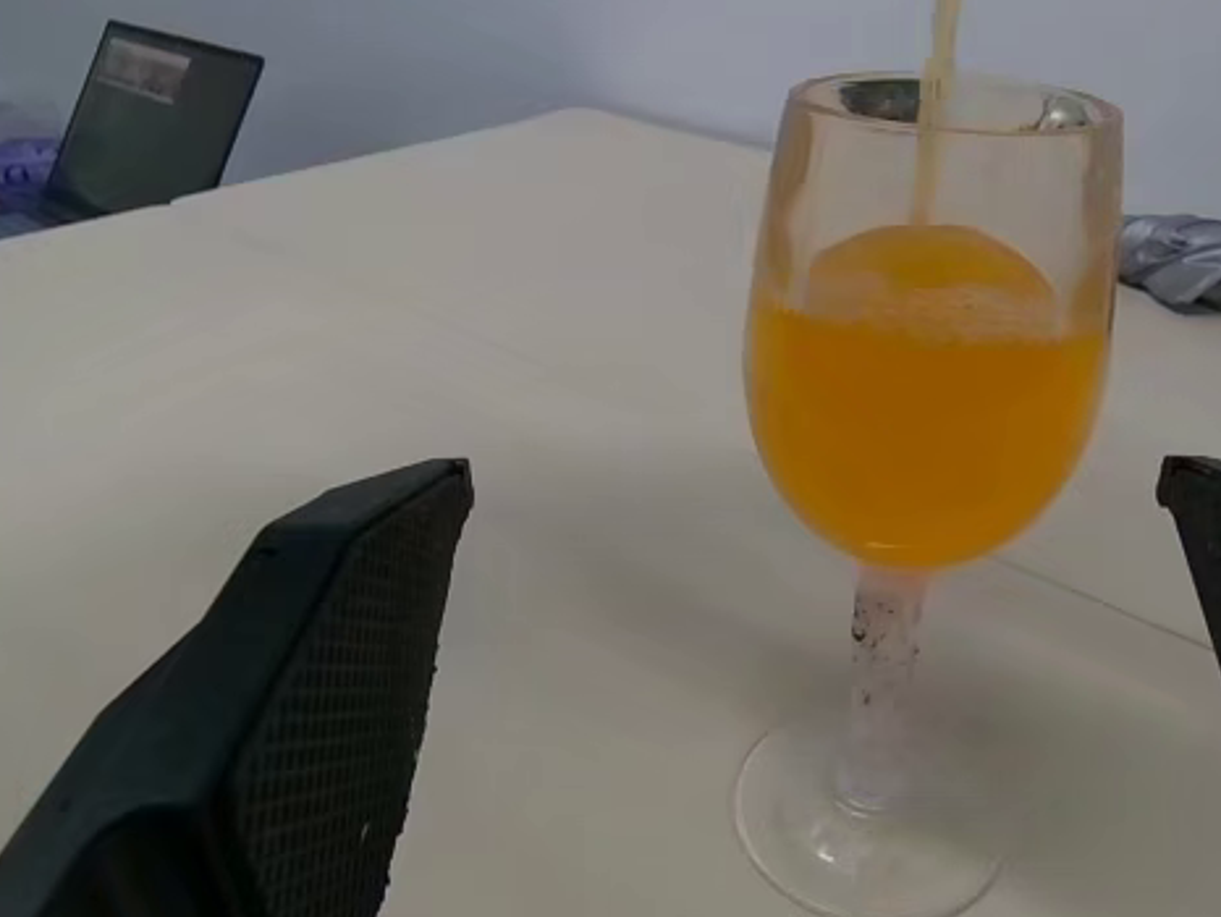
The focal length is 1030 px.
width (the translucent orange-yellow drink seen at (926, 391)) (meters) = 0.067
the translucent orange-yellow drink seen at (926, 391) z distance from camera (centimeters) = 18.2
